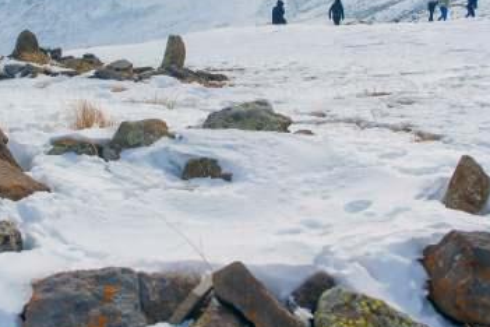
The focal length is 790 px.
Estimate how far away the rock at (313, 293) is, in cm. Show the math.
Edge pixels: (327, 272), (298, 306)
True span ≈ 30.7 cm
Span in the image = √((327 - 298)² + (306 - 272)²) = 45 px
Distance from the camera = focal length · true span / span in the image = 790 · 30.7 / 45 = 539.0 cm
